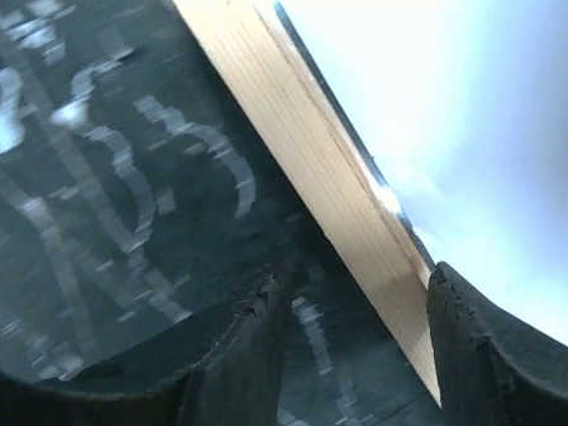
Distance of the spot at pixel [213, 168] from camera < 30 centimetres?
Yes.
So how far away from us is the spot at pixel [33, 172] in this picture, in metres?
It's about 0.15 metres away.
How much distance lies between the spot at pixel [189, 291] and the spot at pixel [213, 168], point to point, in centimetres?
They're about 4 centimetres apart.
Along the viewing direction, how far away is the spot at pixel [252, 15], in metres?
The camera is 0.13 metres from the spot at pixel [252, 15].
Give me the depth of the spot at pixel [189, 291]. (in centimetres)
Approximately 16 centimetres.
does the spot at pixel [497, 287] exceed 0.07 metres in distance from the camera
Yes.
